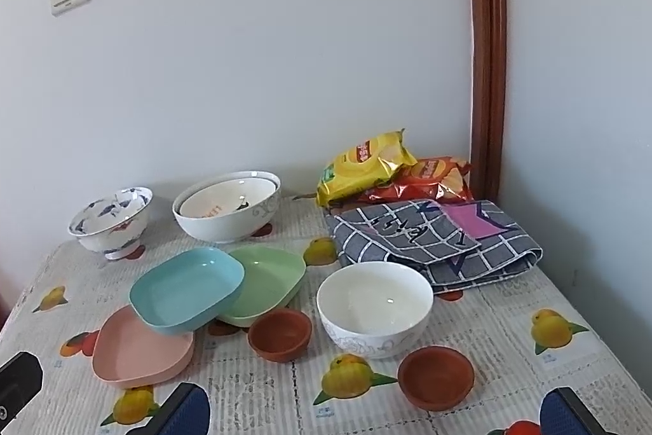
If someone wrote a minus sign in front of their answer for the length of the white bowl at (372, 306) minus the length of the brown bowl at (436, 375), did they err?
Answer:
yes
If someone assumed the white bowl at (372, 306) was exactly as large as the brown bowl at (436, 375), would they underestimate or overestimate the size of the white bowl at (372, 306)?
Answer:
underestimate
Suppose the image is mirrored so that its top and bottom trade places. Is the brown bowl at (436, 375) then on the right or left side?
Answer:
right
